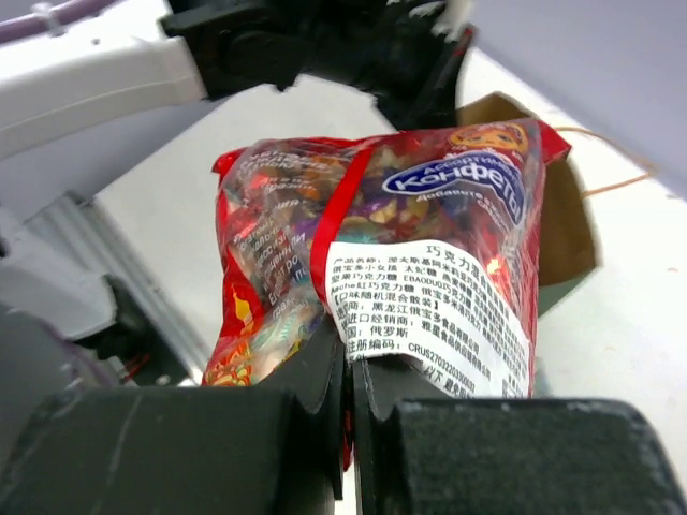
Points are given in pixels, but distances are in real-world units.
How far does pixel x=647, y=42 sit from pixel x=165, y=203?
My estimate is 75.7 centimeters.
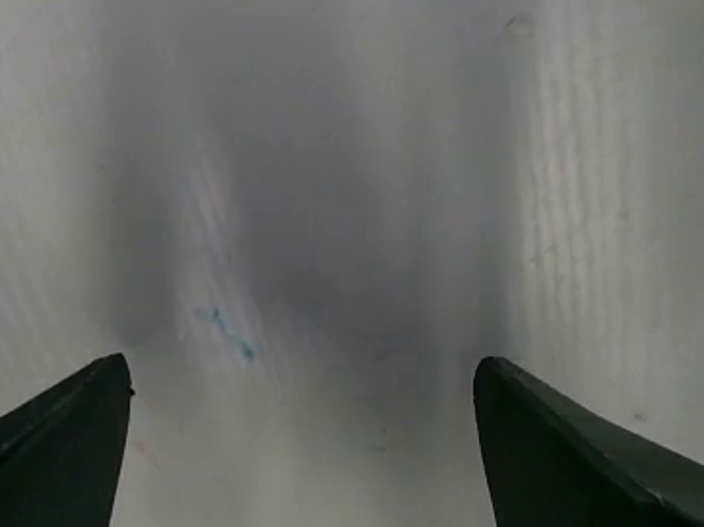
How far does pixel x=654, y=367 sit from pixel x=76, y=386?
My estimate is 11.0 centimeters.
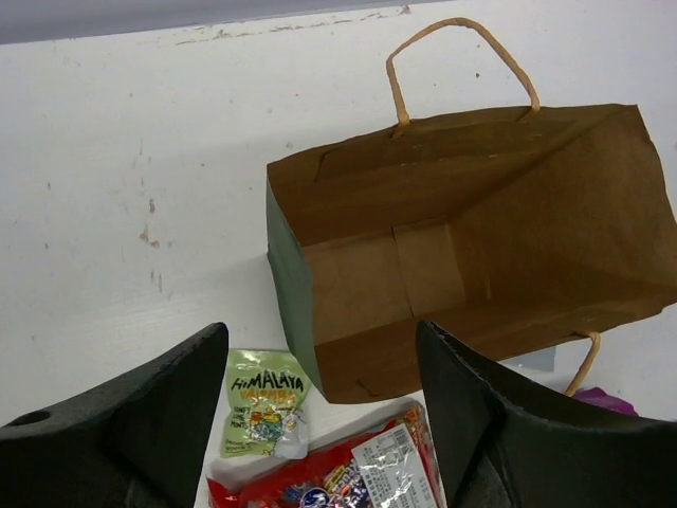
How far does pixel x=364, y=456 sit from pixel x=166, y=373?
My estimate is 35.1 centimeters.
